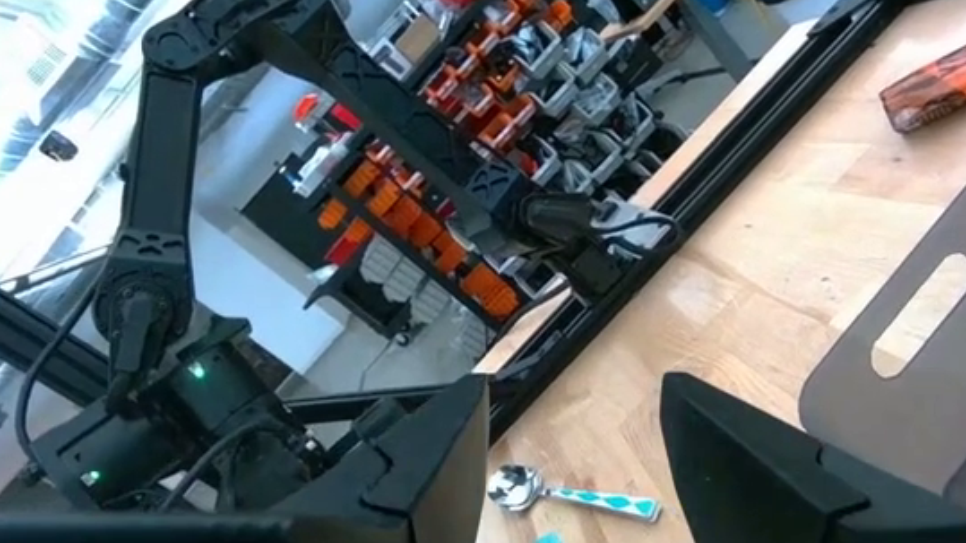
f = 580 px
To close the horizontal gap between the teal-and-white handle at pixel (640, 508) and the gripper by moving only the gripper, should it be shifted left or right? right
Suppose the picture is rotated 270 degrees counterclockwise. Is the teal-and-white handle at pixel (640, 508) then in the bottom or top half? bottom
